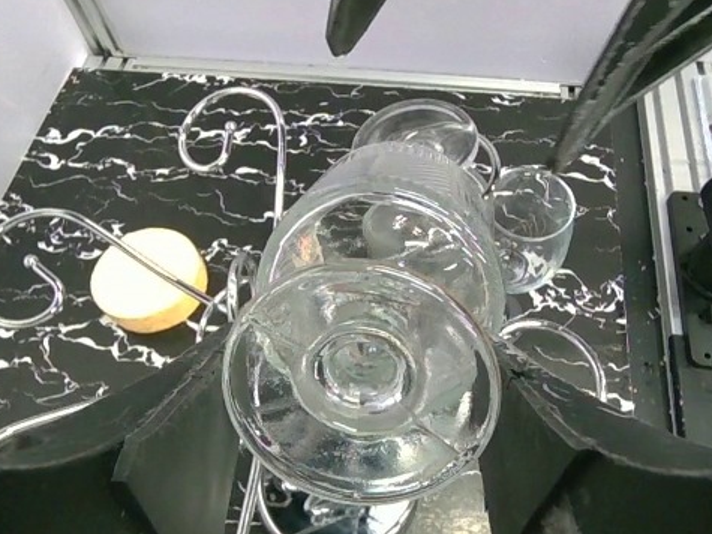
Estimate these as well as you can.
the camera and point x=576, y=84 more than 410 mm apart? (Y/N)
Y
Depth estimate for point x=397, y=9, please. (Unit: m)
0.723 m
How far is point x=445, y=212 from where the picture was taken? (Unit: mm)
147 mm
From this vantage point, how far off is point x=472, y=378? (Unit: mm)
112 mm
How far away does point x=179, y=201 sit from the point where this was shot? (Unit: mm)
674 mm
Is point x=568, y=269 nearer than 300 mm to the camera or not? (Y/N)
N
